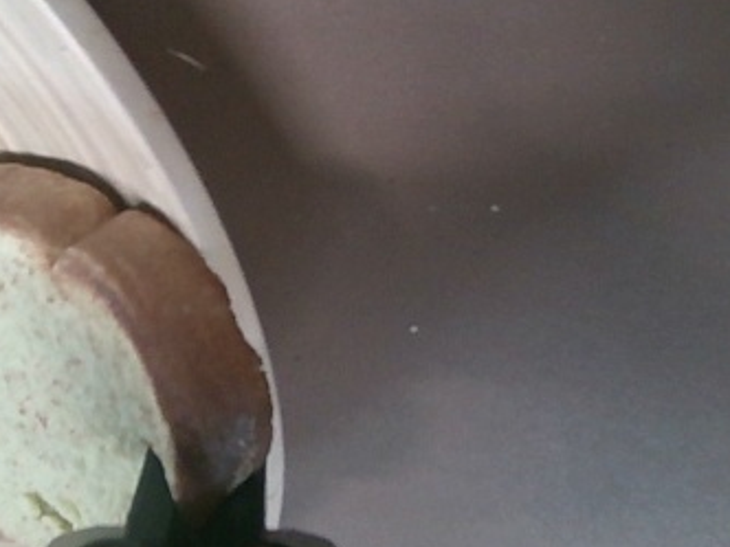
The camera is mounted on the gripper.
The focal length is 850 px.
**Question:** Is the bread at (12, 352) less than 10 inches away from where the picture was taken?
**Answer:** Yes

**Question:** does the camera sit more than 10 inches from point (220, 266)
**Answer:** No

**Question:** Less than 4 inches from the camera: is that where point (137, 497) is?
**Answer:** No

**Question:** How far back from the lens is point (5, 152) in inches? Round it. Number only.
**Answer:** 7

